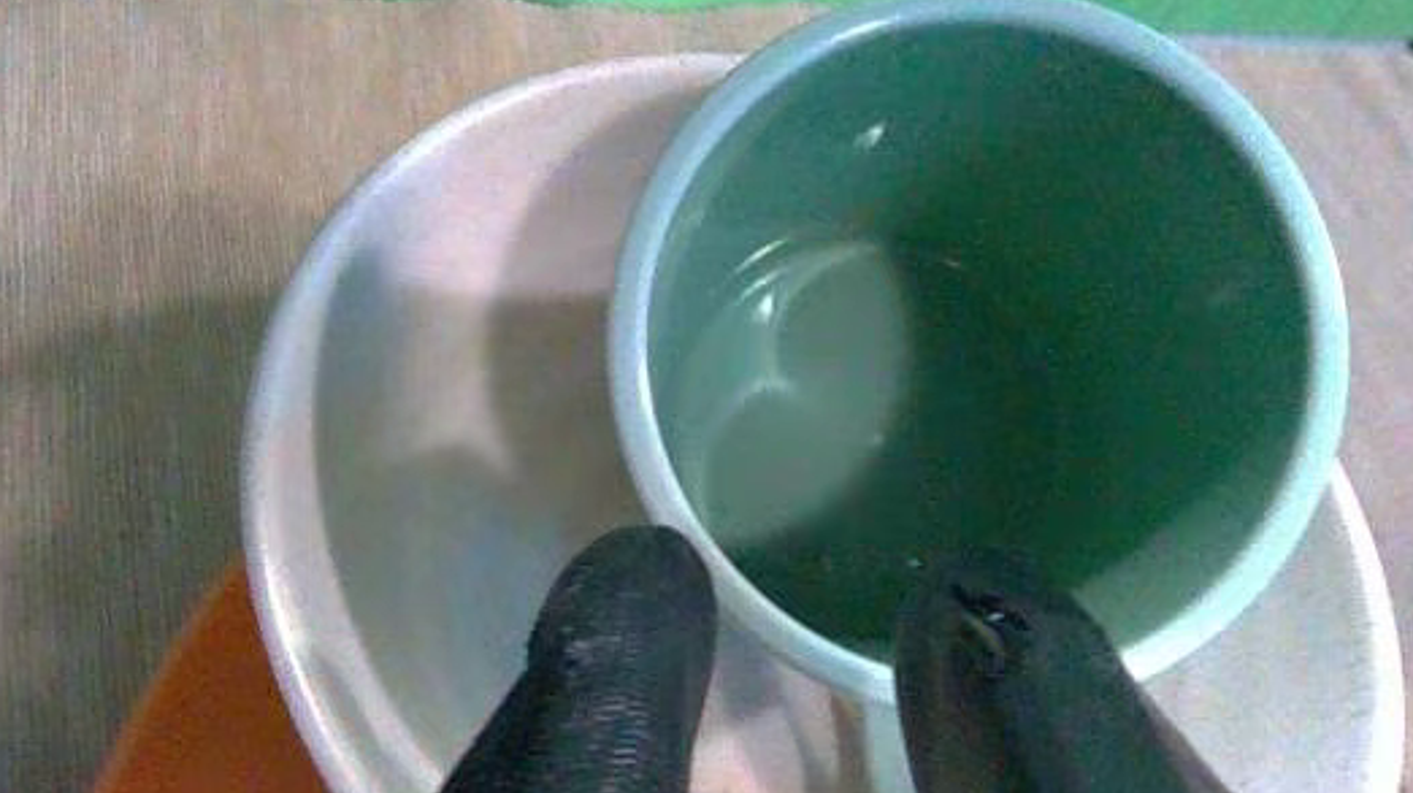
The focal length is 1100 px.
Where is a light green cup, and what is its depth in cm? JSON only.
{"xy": [981, 277], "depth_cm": 18.2}
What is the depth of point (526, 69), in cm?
26.2
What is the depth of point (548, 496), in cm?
18.1
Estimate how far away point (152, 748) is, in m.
0.17
